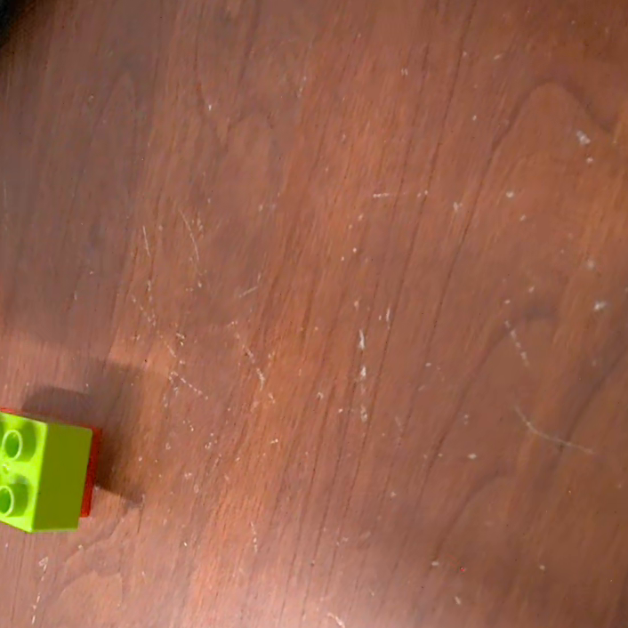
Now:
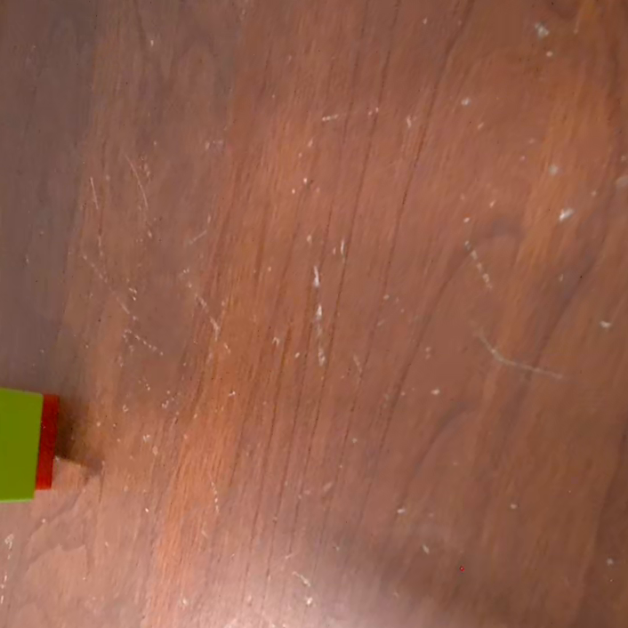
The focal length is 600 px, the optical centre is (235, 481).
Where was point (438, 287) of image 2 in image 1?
[478, 360]
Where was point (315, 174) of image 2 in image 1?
[364, 246]
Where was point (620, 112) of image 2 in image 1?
out of view
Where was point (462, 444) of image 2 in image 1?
[495, 506]
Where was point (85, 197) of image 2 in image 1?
[138, 244]
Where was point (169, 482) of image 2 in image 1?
[209, 520]
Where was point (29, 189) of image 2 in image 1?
[81, 231]
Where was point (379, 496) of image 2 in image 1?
[414, 548]
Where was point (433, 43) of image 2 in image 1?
[482, 138]
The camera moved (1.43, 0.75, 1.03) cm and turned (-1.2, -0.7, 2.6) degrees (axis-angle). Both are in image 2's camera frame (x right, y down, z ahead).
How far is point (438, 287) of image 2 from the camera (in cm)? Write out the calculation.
Match in image 1: (478, 360)
Lens distortion: small, but non-square pixels can throw off triangulation
Estimated depth ~ 13.5 cm
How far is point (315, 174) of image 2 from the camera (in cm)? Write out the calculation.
Match in image 1: (364, 246)
Lens distortion: small, but non-square pixels can throw off triangulation
Estimated depth ~ 15.1 cm
